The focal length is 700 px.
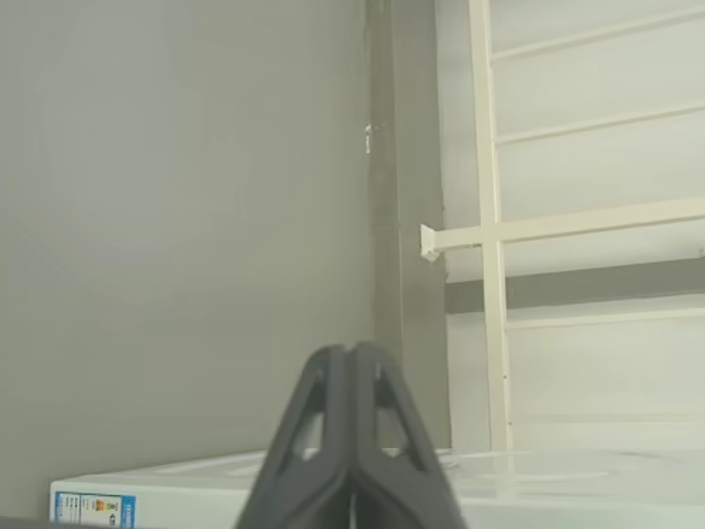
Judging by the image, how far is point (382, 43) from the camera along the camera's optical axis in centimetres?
119.2

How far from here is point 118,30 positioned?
764mm

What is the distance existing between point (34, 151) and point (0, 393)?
0.746 feet

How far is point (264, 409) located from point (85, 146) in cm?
40.4

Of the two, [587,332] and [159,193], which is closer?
[159,193]

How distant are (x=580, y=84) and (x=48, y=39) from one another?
32.38 inches

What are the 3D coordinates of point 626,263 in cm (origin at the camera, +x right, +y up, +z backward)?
(44.1, 0.1, -110.7)

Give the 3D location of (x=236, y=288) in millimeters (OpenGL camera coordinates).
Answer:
(-148, -32, -896)

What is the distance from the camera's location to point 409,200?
1.147 metres

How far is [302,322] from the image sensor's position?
1009 mm

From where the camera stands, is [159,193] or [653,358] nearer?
[159,193]

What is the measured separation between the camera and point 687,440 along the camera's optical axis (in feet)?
3.482

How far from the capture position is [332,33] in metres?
1.170

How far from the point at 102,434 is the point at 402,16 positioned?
85.0 centimetres

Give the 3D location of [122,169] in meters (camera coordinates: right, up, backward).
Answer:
(-0.248, 0.102, -0.754)

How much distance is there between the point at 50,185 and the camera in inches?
26.64

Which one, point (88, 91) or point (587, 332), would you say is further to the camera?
point (587, 332)

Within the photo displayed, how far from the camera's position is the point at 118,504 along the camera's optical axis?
0.600m

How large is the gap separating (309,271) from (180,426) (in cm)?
32.5

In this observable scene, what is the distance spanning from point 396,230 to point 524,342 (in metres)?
0.291

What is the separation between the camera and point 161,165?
801 mm
